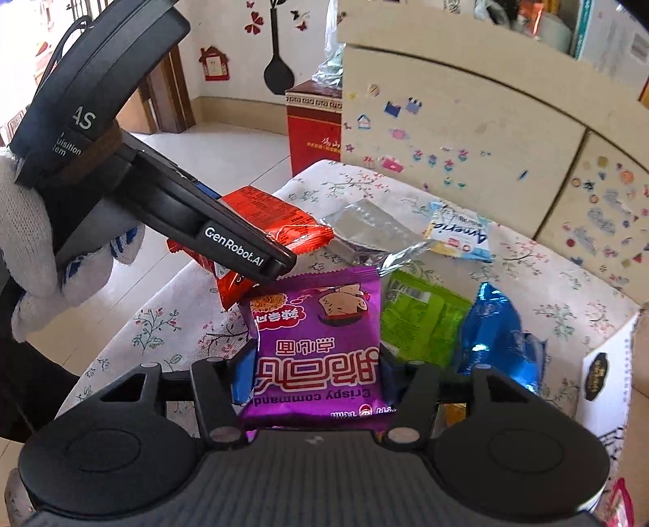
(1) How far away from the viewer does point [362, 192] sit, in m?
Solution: 0.318 meters.
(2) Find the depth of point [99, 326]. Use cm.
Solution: 58.0 centimeters.
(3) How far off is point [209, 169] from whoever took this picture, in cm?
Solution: 89.4 centimeters.
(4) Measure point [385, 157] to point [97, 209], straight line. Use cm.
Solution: 31.8 centimeters.
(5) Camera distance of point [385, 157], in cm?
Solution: 33.9 centimeters.
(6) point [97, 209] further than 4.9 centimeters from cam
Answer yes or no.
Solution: Yes.
